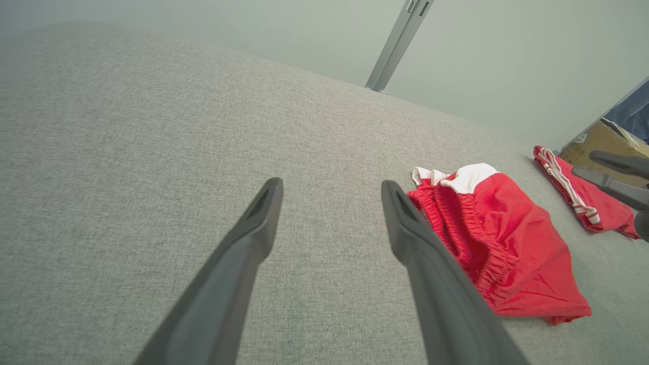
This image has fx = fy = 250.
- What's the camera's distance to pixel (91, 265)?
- Looking through the camera, pixel (91, 265) is about 13.7 cm away.
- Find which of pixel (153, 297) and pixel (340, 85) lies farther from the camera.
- From the camera's viewpoint, the farther of pixel (153, 297) and pixel (340, 85) is pixel (340, 85).
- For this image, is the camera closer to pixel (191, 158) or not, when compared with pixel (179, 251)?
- No
